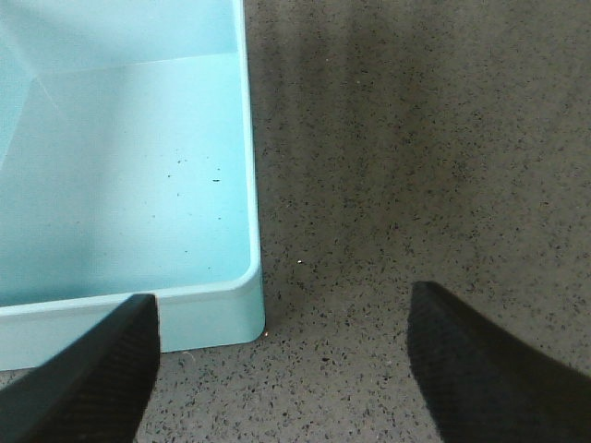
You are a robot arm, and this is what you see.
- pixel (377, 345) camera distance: 28.5 cm
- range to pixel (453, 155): 36.8 cm
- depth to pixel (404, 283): 30.8 cm
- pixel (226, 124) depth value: 40.0 cm
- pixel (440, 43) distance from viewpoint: 44.8 cm
